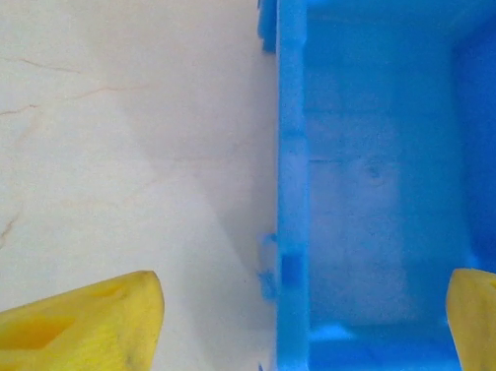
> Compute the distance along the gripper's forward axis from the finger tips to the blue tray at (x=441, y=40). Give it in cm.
Approx. 21.5 centimeters.
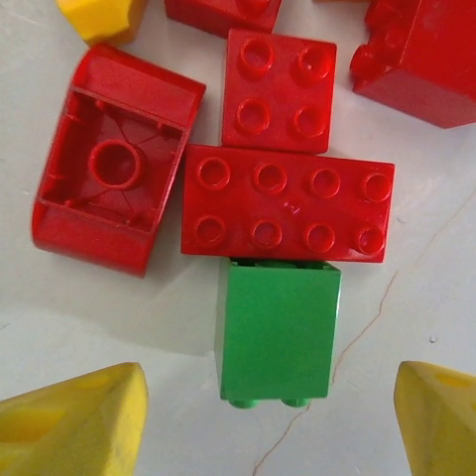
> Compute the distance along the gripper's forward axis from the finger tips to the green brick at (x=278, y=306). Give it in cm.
Approx. 1.8 centimeters.
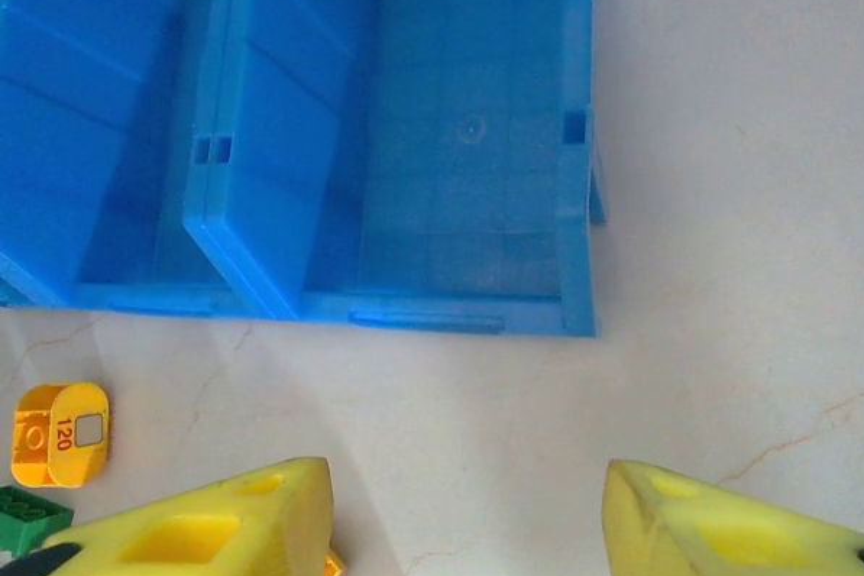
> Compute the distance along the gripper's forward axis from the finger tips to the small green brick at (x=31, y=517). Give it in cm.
Approx. 17.9 centimeters.
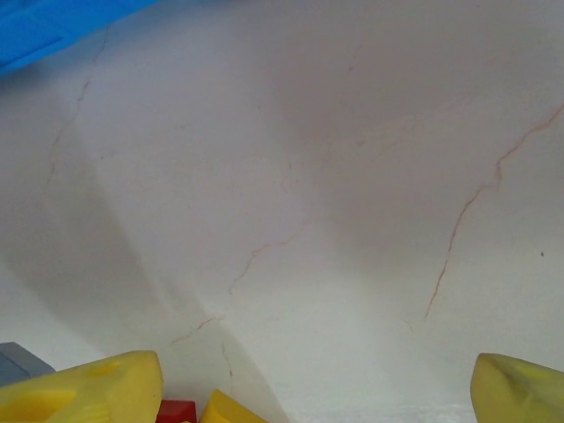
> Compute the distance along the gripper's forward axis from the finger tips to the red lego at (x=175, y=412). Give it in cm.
Approx. 8.9 centimeters.
